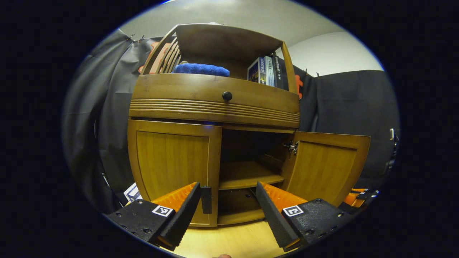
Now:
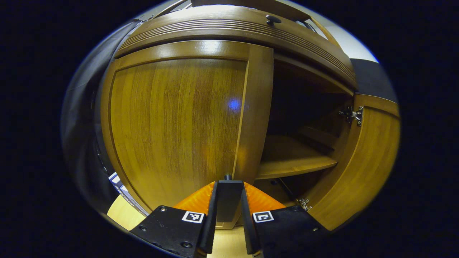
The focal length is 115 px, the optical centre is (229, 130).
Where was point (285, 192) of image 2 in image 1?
[256, 201]
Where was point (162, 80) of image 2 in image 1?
[167, 145]
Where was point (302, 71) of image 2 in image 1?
[242, 130]
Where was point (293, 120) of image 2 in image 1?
[256, 149]
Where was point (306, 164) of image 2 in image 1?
[255, 182]
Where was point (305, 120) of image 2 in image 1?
[263, 150]
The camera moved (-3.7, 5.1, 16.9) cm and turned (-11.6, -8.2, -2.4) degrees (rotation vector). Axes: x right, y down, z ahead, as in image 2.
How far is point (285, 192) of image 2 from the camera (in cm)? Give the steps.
Match in image 1: (256, 201)
Lens distortion: too large to triangulate
Estimated depth: about 41.1 cm
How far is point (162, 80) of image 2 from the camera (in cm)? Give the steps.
Match in image 1: (167, 145)
Lens distortion: too large to triangulate
Estimated depth: about 10.8 cm
